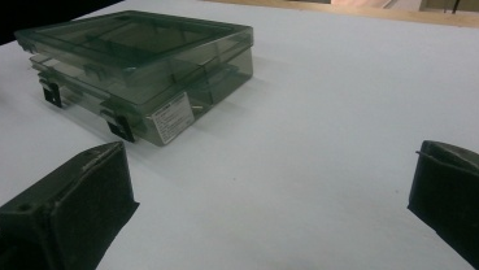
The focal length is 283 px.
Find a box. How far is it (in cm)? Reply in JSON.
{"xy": [136, 71], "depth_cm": 19.0}
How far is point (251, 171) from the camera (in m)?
0.19
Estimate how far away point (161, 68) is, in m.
0.20
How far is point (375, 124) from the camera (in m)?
0.21
